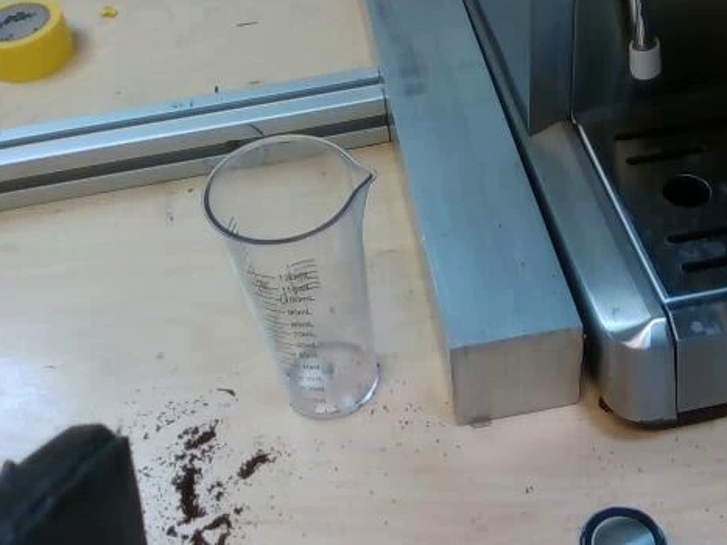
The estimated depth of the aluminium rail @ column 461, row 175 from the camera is 41cm.
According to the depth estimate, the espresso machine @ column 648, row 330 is 34cm from the camera.
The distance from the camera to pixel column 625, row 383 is 35cm.
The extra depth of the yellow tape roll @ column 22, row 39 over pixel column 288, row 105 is 8cm.
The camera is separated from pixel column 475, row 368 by 36cm.
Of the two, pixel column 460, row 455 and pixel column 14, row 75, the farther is pixel column 14, row 75.
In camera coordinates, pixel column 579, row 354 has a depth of 36cm.
